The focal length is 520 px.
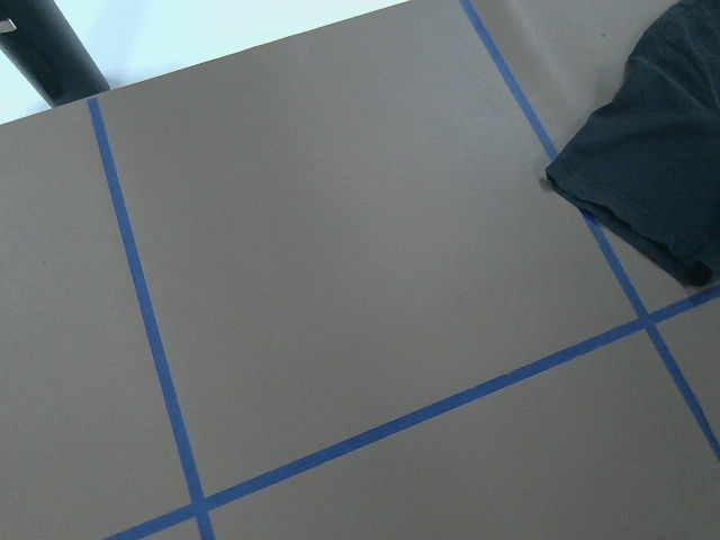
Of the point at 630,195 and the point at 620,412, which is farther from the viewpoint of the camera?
the point at 630,195

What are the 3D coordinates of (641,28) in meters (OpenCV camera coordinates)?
(0.306, -0.266, 0.566)

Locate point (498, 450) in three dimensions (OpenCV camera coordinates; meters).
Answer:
(0.112, 0.144, 0.424)

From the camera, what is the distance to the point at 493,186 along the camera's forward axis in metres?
0.499

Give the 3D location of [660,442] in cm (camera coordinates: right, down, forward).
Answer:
(24.6, 13.9, 42.8)

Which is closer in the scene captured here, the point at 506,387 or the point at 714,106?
the point at 506,387

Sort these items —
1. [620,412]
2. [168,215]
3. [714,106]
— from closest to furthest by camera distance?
[620,412], [168,215], [714,106]

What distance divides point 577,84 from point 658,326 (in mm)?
257

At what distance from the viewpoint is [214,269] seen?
467mm

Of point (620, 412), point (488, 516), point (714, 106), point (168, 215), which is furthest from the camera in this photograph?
point (714, 106)

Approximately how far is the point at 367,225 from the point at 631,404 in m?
0.273

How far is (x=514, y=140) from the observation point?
0.516 m

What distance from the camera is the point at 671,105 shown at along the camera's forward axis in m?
0.523

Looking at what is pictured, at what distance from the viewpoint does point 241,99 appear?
1.720 ft

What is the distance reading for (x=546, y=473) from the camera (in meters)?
0.419

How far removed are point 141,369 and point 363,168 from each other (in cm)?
26.9

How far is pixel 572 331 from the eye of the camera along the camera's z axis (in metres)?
0.456

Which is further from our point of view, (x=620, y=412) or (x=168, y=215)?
(x=168, y=215)

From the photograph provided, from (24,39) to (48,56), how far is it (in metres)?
0.030

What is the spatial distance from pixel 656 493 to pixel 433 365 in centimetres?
20.2

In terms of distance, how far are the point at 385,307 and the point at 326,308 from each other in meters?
0.051

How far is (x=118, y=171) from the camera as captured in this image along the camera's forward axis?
496 millimetres

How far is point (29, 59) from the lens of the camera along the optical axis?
1.680 feet
